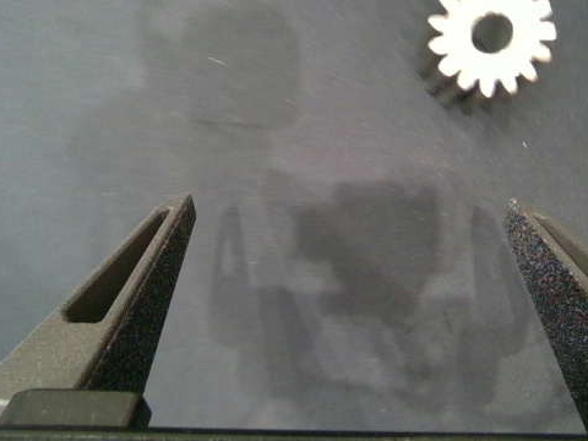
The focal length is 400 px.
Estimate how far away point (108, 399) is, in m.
0.061
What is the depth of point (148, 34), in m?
0.170
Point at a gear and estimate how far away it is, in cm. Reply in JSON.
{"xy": [485, 47], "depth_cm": 14.9}
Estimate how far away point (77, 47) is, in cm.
17.1
